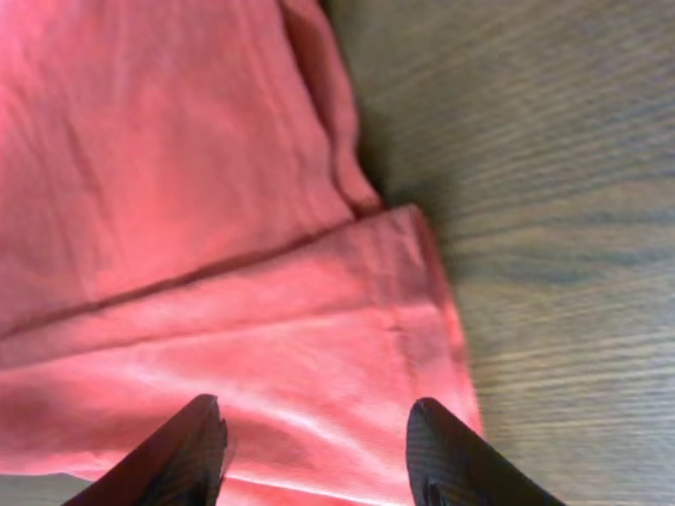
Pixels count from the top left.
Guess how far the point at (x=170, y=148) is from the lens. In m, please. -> 0.177 meters
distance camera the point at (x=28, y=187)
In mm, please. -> 219 millimeters
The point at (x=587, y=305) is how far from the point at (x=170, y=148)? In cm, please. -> 15.3 centimeters
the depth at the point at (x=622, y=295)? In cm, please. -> 12.1 centimeters
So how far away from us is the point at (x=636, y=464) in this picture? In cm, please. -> 12.7 centimeters
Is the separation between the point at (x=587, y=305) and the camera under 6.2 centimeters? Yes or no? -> No
